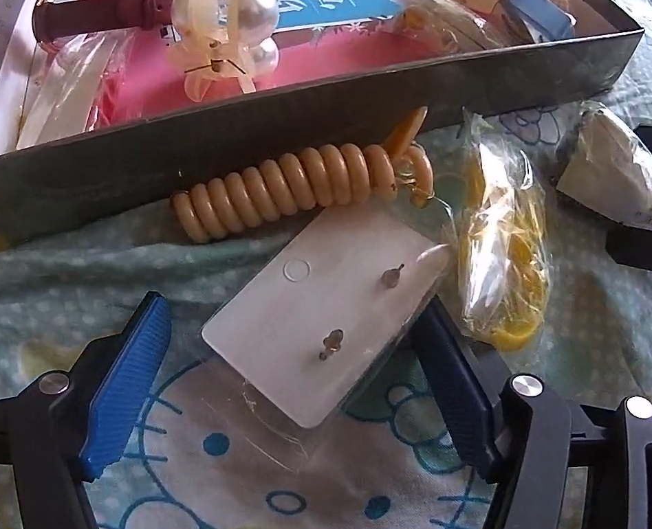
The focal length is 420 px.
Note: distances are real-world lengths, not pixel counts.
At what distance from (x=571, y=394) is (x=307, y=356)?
0.088m

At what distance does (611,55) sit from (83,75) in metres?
0.231

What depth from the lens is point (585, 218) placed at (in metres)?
0.150

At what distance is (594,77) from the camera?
0.534 feet

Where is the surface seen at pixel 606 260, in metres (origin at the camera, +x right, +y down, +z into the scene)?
(0.112, 0.003, 0.143)

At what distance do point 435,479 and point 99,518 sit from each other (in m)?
0.090

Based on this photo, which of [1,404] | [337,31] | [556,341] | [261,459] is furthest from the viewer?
[337,31]

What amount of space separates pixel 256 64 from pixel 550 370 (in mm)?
144

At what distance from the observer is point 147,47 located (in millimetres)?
156

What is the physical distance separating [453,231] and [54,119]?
0.448 feet

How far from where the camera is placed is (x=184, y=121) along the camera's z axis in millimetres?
98

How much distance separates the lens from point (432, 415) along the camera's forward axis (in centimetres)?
11.3

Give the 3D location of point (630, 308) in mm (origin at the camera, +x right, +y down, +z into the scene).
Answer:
(118, 22, 134)

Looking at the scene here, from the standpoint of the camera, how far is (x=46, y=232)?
0.113 m

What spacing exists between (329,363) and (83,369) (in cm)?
5.8

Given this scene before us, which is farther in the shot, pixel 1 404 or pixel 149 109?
pixel 149 109

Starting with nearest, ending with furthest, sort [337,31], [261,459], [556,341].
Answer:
[261,459], [556,341], [337,31]

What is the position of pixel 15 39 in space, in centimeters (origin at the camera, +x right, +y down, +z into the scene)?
(-14.4, -10.0, 13.7)

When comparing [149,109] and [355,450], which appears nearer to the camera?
[355,450]

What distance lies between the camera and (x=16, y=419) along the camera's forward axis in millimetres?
59

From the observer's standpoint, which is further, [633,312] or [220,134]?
[633,312]

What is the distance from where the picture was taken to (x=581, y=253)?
0.143 meters

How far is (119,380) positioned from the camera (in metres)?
0.079
